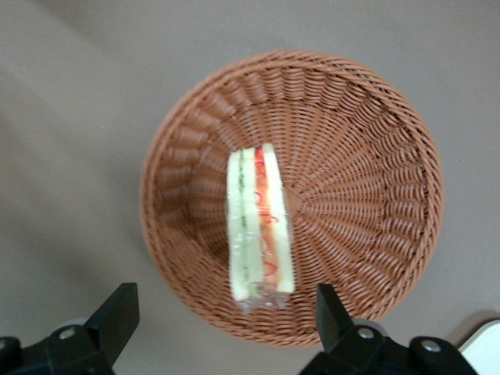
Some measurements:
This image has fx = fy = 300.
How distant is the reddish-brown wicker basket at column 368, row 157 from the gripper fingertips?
About 9.0 inches
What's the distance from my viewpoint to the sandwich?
About 10.0 inches
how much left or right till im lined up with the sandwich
Right by 0.8 inches
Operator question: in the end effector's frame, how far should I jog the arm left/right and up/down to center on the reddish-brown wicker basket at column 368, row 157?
Right by 5.4 inches, up by 2.4 inches
